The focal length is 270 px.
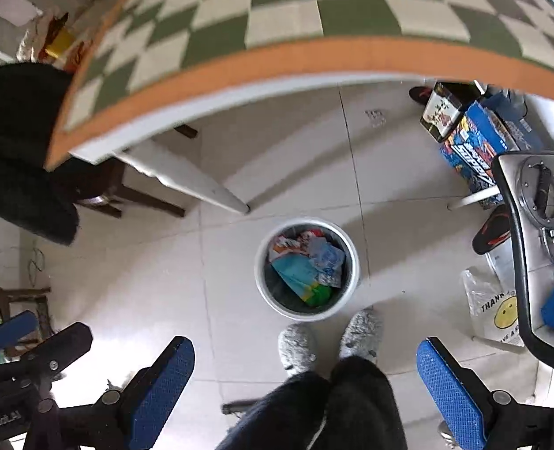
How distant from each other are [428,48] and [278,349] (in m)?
0.916

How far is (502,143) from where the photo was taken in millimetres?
507

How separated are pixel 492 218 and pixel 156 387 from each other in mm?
1041

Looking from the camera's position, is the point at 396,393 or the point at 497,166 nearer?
the point at 497,166

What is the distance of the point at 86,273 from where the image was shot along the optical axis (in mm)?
1164

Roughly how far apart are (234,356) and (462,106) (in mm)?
1126

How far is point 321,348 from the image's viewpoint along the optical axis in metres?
0.833

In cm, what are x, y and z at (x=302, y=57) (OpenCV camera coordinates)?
(1.9, -15.2, 21.1)

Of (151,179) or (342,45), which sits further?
(151,179)

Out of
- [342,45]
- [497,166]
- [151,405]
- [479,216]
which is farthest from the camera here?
[479,216]

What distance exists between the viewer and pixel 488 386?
25.30 inches

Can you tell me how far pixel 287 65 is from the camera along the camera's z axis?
0.702ft

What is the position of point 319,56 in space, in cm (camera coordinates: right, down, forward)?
(3.3, -15.3, 20.8)

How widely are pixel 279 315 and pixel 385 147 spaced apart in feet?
2.301

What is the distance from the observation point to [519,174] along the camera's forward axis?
381 millimetres

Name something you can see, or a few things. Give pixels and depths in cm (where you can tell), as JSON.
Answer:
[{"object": "smiley bag", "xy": [494, 311], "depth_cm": 62.0}, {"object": "green-and-white checkered cloth", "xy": [351, 10]}, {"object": "round white trash bin", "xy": [351, 266], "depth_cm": 62.6}, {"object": "grey seat", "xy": [517, 209], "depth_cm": 37.9}]

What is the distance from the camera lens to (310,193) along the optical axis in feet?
3.062

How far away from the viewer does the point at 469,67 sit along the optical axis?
18.4cm
